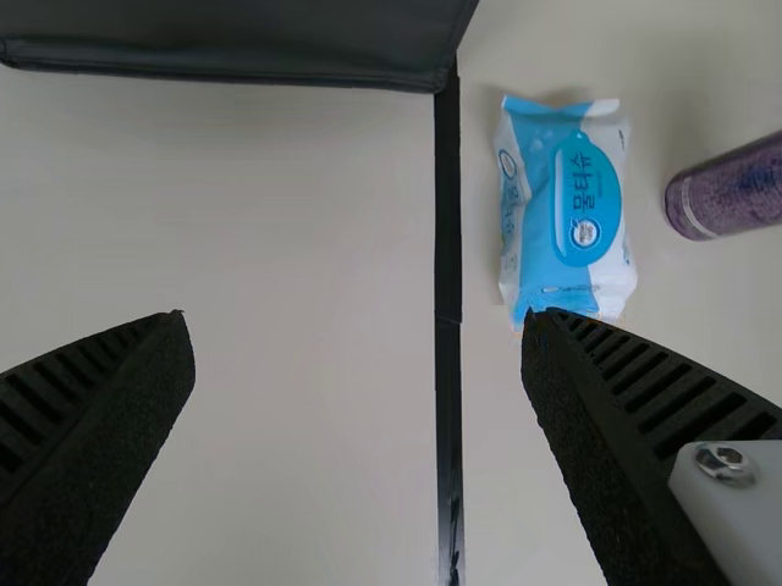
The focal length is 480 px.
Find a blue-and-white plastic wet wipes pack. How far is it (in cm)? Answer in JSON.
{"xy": [560, 158], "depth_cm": 29.4}
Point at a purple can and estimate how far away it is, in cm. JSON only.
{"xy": [728, 194], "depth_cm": 30.6}
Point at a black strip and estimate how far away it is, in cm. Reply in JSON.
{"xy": [446, 100], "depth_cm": 34.7}
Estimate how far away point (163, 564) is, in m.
0.304
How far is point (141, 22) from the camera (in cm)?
27.3
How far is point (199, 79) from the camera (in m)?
0.323
